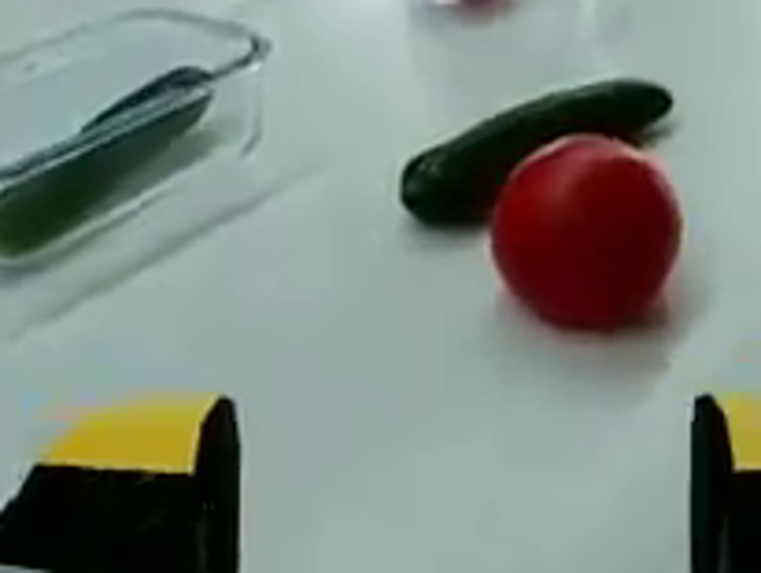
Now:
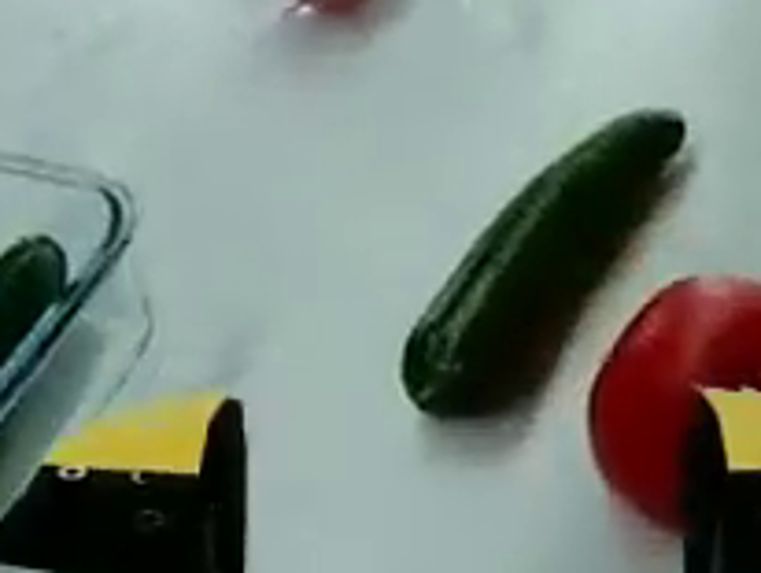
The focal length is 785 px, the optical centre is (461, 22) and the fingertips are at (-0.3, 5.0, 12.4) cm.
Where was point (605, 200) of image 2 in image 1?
[588, 125]
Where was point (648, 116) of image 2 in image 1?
[644, 84]
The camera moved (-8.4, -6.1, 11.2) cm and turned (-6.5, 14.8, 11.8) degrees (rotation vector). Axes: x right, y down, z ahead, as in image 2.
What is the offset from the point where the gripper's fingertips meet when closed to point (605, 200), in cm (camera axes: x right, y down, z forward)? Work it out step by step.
Same point in image 1: (588, 125)
Lens distortion: small
With the camera's turn undone = (588, 125) rotated by (6.5, -14.8, -11.8) degrees = (394, 28)
Disparity in x = 394 - 605 = -211 px
Pixels from centre = 394 - 461 = -67 px
Depth = (focal length × move right - pixels from centre × move ahead) / disparity = (785 × (-8.4) - (-67) × 11.2) / (-211) = (-6594 - (-750.4)) / (-211) = -5843.6 / (-211) = 27.7 cm
Right of the camera ≈ 5.3 cm
Down from the camera ≈ 6.4 cm
From the fingertips = (right, down, depth) - fingertips = (5.3, 6.4, 27.7) - (-0.3, 5.0, 12.4) = (5.6, 1.4, 15.3) cm
Would closing now pinch that exact spot? no
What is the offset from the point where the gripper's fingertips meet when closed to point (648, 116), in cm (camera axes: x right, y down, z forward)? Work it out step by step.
Same point in image 1: (644, 84)
Lens distortion: small
With the camera's turn undone = (644, 84) rotated by (6.5, -14.8, -11.8) degrees = (439, -23)
Disparity in x = 439 - 648 = -209 px
Pixels from centre = 439 - 461 = -22 px
Depth = (focal length × move right - pixels from centre × move ahead) / disparity = (785 × (-8.4) - (-22) × 11.2) / (-209) = (-6594 - (-246.4)) / (-209) = -6347.6 / (-209) = 30.4 cm
Right of the camera ≈ 7.4 cm
Down from the camera ≈ 3.7 cm
From the fingertips = (right, down, depth) - fingertips = (7.4, 3.7, 30.4) - (-0.3, 5.0, 12.4) = (7.7, -1.3, 18.0) cm
Would closing now pinch that exact spot? no
